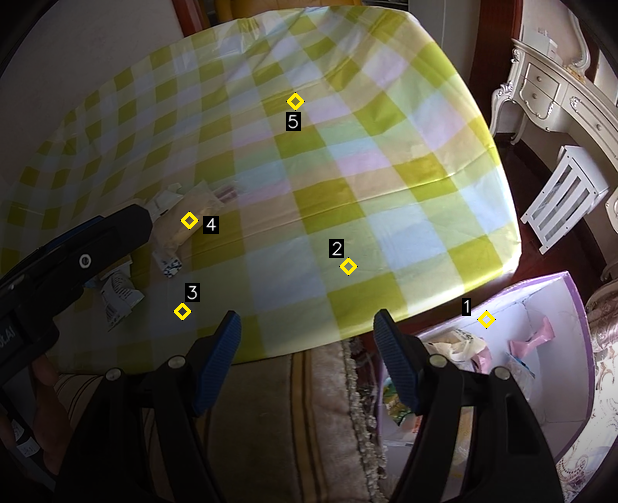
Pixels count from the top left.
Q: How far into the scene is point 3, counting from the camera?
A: About 19 cm from the camera.
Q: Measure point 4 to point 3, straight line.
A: Just about 8 cm.
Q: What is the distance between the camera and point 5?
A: About 31 cm.
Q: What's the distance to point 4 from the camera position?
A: Looks like 20 cm.
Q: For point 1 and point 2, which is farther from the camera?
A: It would be point 1.
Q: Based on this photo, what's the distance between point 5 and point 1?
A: roughly 44 cm
